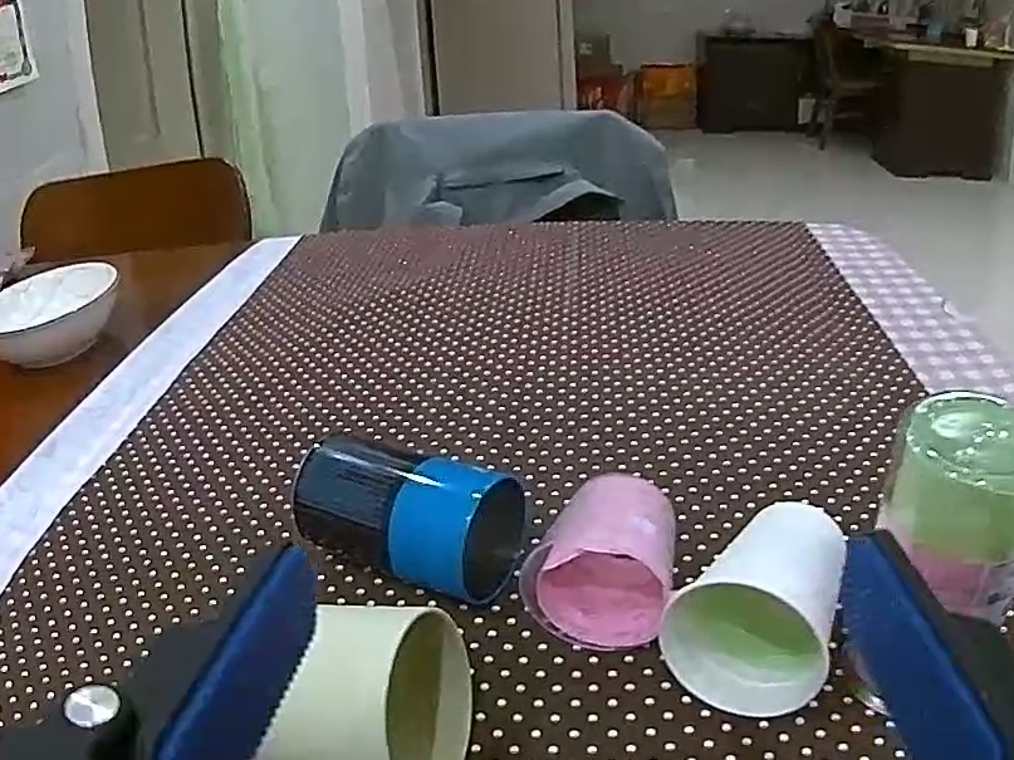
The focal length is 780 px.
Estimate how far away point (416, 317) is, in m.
0.679
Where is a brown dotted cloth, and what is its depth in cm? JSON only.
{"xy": [571, 356], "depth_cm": 60.4}
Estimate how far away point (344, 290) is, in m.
0.745
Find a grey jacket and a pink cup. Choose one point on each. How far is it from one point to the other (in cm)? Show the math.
Grey jacket: at (501, 173), depth ≈ 111.4 cm
Pink cup: at (602, 563), depth ≈ 34.0 cm
Gap across the image ≈ 36.3 cm
Depth gap = 111.4 - 34.0 = 77.4 cm
Straight-line distance = sqrt(gap across the image^2 + depth gap^2) = sqrt(36.3^2 + 77.4^2) = 85.5 cm
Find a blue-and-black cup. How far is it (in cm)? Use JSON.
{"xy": [414, 515], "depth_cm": 35.0}
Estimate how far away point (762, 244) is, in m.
0.821
